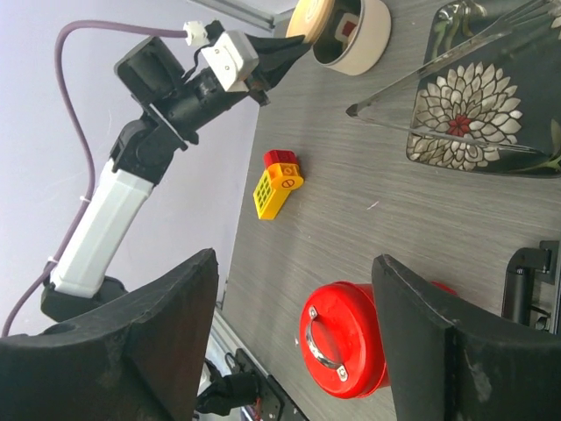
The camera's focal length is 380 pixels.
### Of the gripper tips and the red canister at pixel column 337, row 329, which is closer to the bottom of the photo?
The red canister at pixel column 337, row 329

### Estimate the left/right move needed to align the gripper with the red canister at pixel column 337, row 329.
3.7 cm right

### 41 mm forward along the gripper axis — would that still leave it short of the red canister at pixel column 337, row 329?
Yes

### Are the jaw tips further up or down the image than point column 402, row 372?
Up

